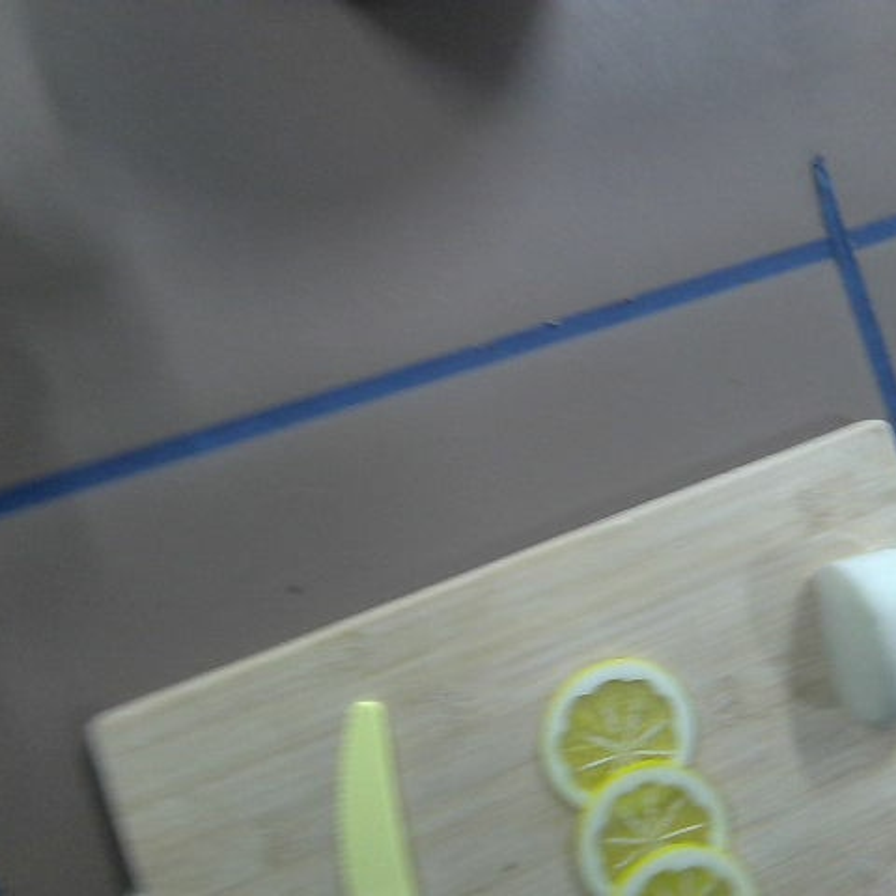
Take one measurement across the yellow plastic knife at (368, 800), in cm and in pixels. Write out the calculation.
Actual size ≈ 2.0 cm
Edges: (338, 806), (399, 796)
Size in the image = √((399 − 338)² + (806 − 796)²) = 62 px
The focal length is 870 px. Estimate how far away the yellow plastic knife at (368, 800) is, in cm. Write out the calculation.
Distance = focal length × actual size ÷ size in the image = 870 × 2.0 ÷ 62 = 28.1 cm
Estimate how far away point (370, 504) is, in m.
0.310
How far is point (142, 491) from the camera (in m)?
0.300
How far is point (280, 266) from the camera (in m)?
0.312
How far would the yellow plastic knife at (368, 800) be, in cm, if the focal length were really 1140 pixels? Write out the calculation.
Distance = focal length × actual size ÷ size in the image = 1140 × 2.0 ÷ 62 = 36.8 cm
